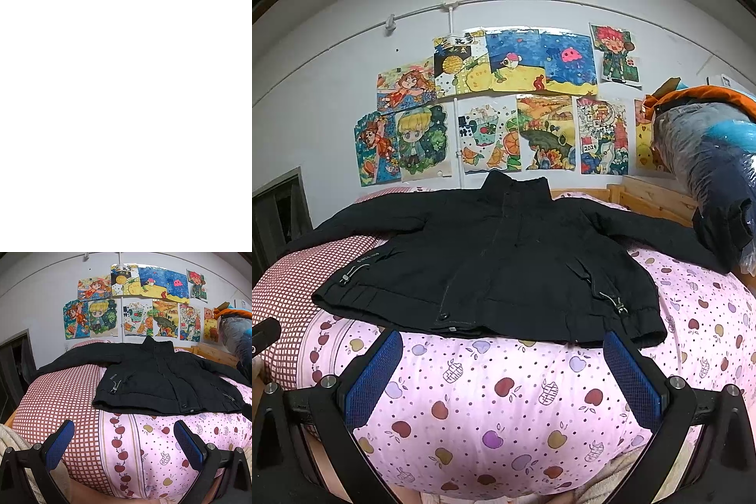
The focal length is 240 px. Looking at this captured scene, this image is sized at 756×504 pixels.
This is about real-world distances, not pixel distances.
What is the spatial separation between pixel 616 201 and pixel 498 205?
1.898ft

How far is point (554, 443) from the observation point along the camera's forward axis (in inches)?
6.80

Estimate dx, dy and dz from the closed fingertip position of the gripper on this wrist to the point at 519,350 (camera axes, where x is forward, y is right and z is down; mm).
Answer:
(116, 18, 64)

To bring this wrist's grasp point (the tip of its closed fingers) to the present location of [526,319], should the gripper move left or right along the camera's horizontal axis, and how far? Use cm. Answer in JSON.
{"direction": "right", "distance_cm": 2.7}

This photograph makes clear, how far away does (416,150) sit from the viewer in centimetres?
98.7

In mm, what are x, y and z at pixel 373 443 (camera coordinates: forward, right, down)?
(157, -133, 195)

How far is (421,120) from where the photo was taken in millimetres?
931

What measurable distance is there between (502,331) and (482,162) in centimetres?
91.0

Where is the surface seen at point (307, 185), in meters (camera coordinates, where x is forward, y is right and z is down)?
(1.026, -1.166, -0.416)

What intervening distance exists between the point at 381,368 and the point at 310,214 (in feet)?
5.101

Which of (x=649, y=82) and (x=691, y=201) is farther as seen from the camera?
(x=649, y=82)

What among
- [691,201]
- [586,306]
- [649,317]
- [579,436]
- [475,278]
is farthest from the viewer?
[691,201]

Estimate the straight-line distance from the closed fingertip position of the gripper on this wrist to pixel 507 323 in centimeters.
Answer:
14.0

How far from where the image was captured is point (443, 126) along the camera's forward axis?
94.6 cm

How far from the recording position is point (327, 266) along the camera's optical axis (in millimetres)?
381

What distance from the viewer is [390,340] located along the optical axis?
0.093 m

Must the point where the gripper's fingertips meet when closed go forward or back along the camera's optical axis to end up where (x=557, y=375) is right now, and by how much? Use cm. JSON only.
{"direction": "forward", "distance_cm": 9.1}

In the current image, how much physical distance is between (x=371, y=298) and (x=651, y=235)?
54.1cm

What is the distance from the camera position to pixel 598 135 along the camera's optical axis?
0.954 metres

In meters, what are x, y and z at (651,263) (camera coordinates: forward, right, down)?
(0.381, 0.271, 0.019)

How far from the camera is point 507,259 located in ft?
1.281

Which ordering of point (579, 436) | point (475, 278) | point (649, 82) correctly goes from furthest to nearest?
1. point (649, 82)
2. point (475, 278)
3. point (579, 436)

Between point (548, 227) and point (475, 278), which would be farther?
point (548, 227)

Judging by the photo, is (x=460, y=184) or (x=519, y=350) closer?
(x=519, y=350)

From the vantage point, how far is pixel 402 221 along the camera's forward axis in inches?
22.78

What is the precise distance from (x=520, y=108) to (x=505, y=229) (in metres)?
0.691

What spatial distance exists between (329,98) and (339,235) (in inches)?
40.22
